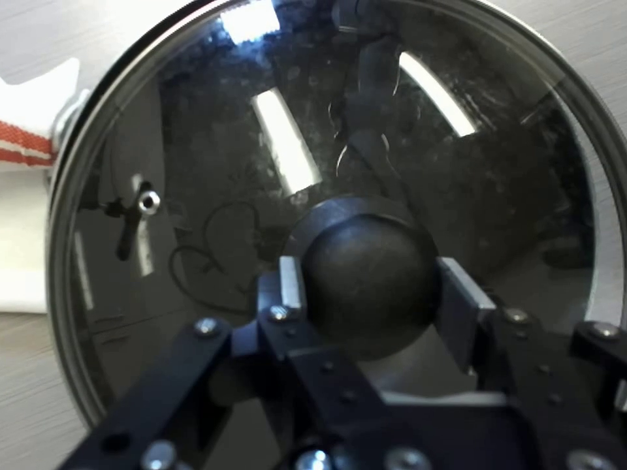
**Question:** How far from the camera would you say the black knob seen at column 371, row 281 is in centimetres?
**Answer:** About 15.2 cm.

**Question:** How far from the camera would you say the spot at column 116, row 235 is in centimetres?
**Answer:** About 18.8 cm.

**Question:** How far from the camera would you say the spot at column 83, row 214 is in centimetres?
**Answer:** About 18.6 cm.

**Question:** How far from the camera would you say the spot at column 567, row 412 is in centimetres?
**Answer:** About 8.9 cm.

**Question:** How far from the camera would you say the spot at column 297, row 47 is in centimetres?
**Answer:** About 18.4 cm.

**Question:** How far from the camera would you say the spot at column 185, row 354 is in centimetres?
**Answer:** About 10.5 cm.

**Question:** The spot at column 535, row 440 — depth in centimetres?
**Answer:** About 8.1 cm.

